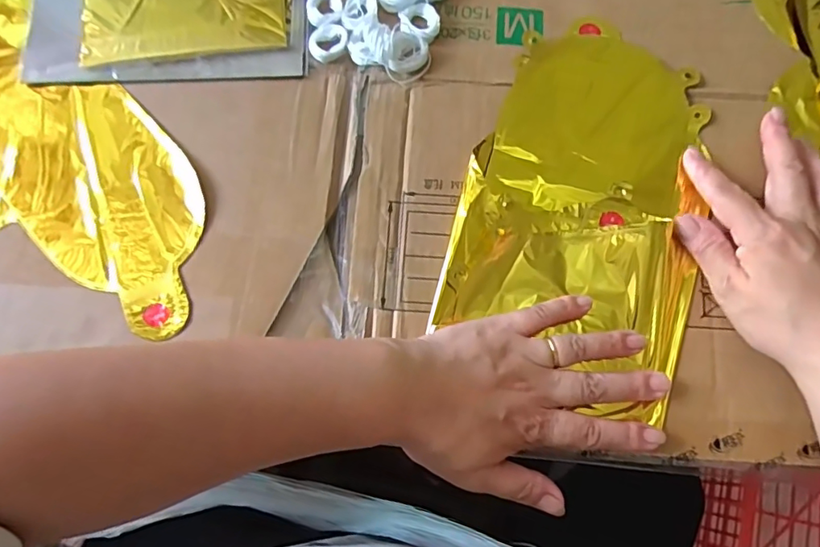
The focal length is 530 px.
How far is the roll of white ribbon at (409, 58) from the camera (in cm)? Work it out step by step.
Edges: (406, 30), (406, 82)
Real size ≈ 3.6 cm
Size in the image = 82 - 30 = 52 px
Depth = focal length * real size / size in the image = 530 * 3.6 / 52 = 36.7 cm
